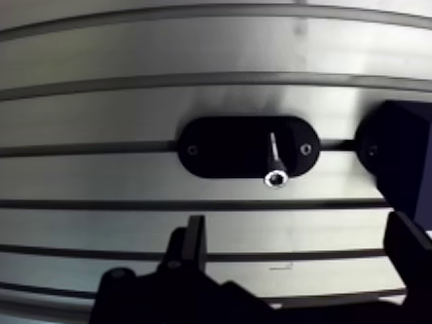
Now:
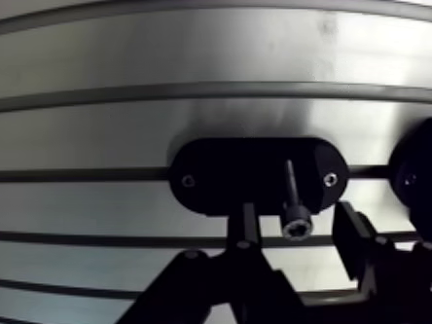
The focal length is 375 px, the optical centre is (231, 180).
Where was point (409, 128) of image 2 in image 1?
[370, 109]
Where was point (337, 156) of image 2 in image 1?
[310, 130]
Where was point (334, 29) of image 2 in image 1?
[305, 31]
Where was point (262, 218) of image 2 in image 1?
[252, 180]
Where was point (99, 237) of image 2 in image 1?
[115, 204]
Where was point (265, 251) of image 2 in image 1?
[254, 214]
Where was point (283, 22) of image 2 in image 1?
[265, 26]
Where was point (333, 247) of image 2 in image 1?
[312, 212]
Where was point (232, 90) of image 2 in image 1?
[226, 79]
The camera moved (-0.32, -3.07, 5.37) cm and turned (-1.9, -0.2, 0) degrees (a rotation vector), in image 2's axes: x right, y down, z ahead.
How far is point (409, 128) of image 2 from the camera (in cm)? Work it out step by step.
In image 1: (370, 109)
Lens distortion: too large to triangulate
Depth by eye ≈ 21.0 cm
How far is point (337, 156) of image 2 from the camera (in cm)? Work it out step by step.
In image 1: (310, 130)
Lens distortion: small
Corrected for the turn = (310, 130) rotated by (1.9, 0.2, 0) degrees = (312, 117)
Parallax in y = 117 - 156 = -39 px
Pixels from centre = 117 - 180 = -63 px
Depth = (focal length · move down - pixels from centre · move ahead) / parallax = (375 · (-3.07) - (-63) · 5.37) / (-39) = (-1151.25 - (-338.31)) / (-39) = -812.94 / (-39) = 20.8 cm
